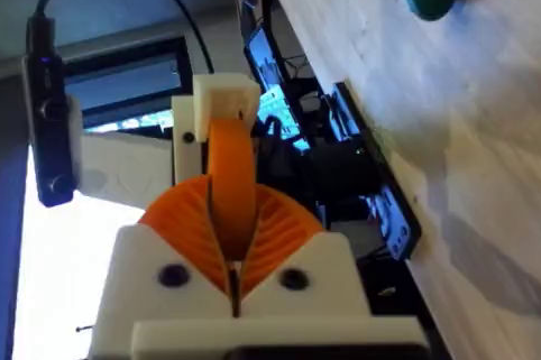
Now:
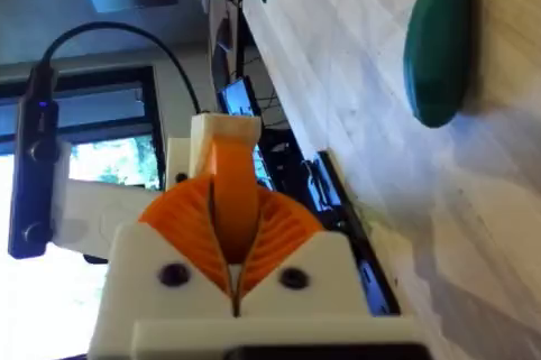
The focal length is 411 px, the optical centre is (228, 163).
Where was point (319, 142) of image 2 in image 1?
[337, 75]
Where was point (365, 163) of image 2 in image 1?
[378, 83]
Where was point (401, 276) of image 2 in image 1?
[419, 197]
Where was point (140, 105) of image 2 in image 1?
[176, 77]
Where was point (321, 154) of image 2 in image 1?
[339, 85]
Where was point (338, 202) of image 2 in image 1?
[357, 131]
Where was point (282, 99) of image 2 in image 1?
[302, 41]
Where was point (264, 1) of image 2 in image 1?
out of view
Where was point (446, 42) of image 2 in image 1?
out of view
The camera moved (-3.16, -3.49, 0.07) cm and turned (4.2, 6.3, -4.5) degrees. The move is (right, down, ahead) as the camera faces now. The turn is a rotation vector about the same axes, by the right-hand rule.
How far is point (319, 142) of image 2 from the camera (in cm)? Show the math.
Same point in image 1: (337, 75)
Lens distortion: small
Without the rotation = (337, 75) rotated by (-4.2, -6.3, 4.5) degrees = (294, 114)
Disparity in y = 114 - 142 = -28 px
Pixels from centre = 114 - 163 = -49 px
Depth = (focal length * move down - pixels from centre * move ahead) / disparity = (411 * (-3.49) - (-49) * 0.07) / (-28) = (-1434.39 - (-3.43)) / (-28) = -1430.96 / (-28) = 51.1 cm
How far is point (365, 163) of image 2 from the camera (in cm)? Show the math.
Same point in image 1: (378, 83)
Lens distortion: small
Without the rotation = (378, 83) rotated by (-4.2, -6.3, 4.5) degrees = (332, 126)
Disparity in y = 126 - 163 = -37 px
Pixels from centre = 126 - 163 = -37 px
Depth = (focal length * move down - pixels from centre * move ahead) / disparity = (411 * (-3.49) - (-37) * 0.07) / (-37) = (-1434.39 - (-2.59)) / (-37) = -1431.8 / (-37) = 38.7 cm
